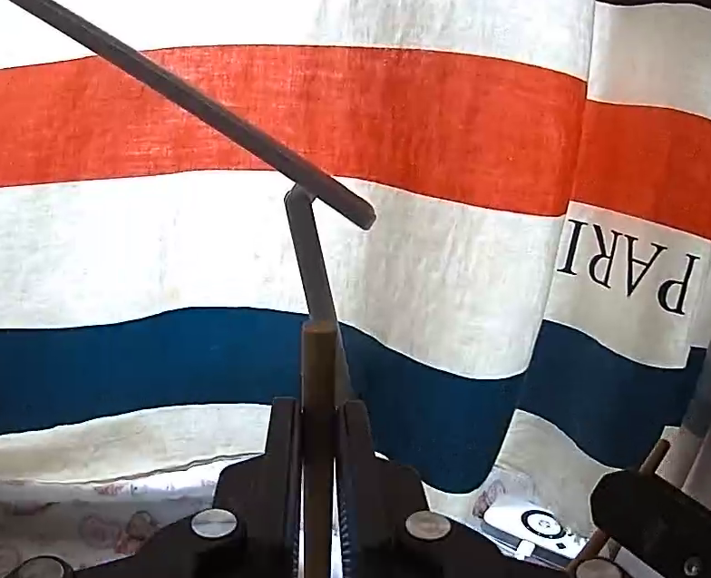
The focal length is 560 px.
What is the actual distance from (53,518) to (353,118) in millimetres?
293

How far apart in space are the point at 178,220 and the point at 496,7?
0.606ft

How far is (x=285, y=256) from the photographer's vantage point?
29.4 centimetres

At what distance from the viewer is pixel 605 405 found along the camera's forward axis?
0.301 m

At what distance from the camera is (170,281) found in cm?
28.5

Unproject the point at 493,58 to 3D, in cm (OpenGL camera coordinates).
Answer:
(6.0, 9.6, -21.6)

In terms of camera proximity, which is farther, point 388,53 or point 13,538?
point 13,538

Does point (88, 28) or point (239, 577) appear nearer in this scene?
point (239, 577)

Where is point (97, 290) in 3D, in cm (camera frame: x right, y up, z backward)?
(-13.5, -0.2, -27.1)

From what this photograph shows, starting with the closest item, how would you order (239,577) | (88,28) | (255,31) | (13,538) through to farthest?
(239,577)
(88,28)
(255,31)
(13,538)

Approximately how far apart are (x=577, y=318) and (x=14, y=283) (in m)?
0.329

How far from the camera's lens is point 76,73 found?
0.239m

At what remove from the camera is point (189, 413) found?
32.1cm

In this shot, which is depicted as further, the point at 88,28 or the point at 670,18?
the point at 670,18

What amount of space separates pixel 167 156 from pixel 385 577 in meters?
0.236

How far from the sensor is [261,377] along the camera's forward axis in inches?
12.69

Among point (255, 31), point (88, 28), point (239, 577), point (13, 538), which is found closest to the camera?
point (239, 577)

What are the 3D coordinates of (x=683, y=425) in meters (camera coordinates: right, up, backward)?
(0.254, -0.105, -0.367)

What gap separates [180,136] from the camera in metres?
0.257

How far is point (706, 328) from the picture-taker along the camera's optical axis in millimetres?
361

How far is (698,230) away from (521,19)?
155mm

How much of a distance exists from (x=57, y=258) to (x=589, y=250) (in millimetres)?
307

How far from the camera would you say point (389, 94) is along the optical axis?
0.244 meters
